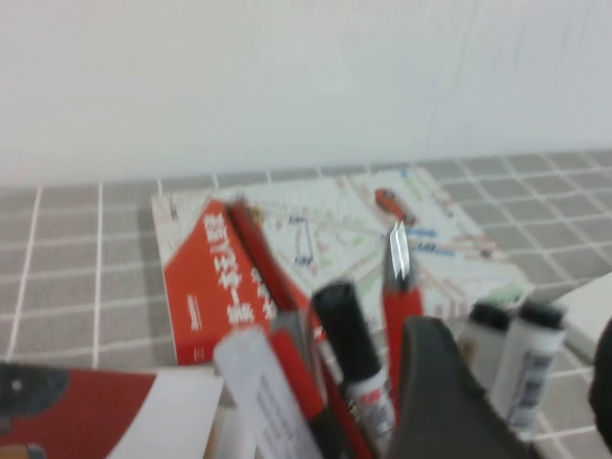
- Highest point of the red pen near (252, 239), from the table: 17 centimeters
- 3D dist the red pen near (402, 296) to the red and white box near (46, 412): 22 centimeters
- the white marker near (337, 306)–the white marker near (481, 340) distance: 5 centimeters
